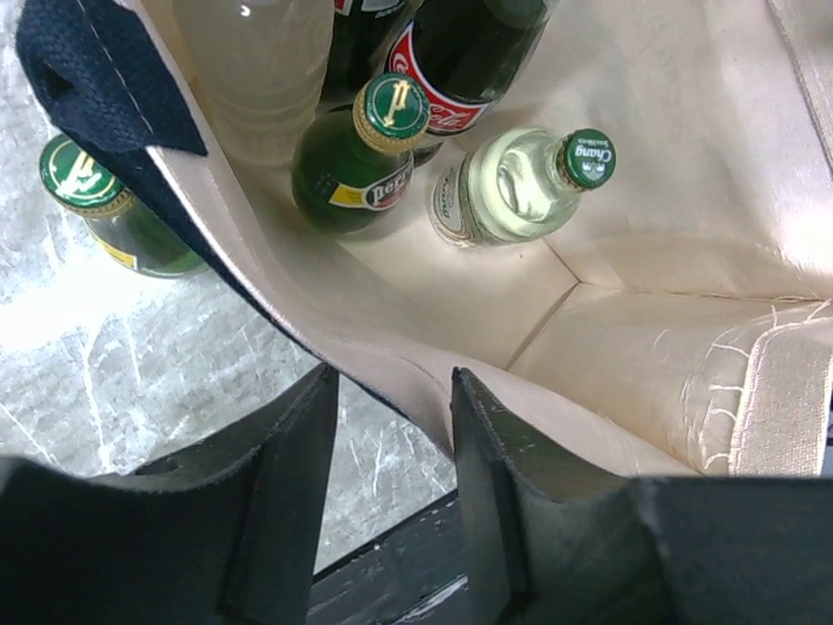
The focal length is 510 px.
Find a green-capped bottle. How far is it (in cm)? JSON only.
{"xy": [122, 224], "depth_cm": 19.4}
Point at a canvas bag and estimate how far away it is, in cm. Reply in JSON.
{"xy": [657, 335], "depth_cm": 25.5}
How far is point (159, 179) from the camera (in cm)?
11.1
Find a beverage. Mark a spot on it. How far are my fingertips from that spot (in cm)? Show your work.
Where the fingertips would meet: at (394, 376), depth ≈ 14.9 cm
Beverage: at (464, 48), depth ≈ 20.9 cm
Ahead = object depth - fingertip depth = 20.9 - 14.9 = 6.0 cm
Right of the fingertips ≈ 2.6 cm
Down from the fingertips ≈ -12.8 cm
Total distance = √(ahead² + right² + down²) = √(6.0² + 2.6² + (-12.8)²) = 14.4 cm
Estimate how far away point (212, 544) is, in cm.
5.9
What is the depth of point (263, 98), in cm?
22.3
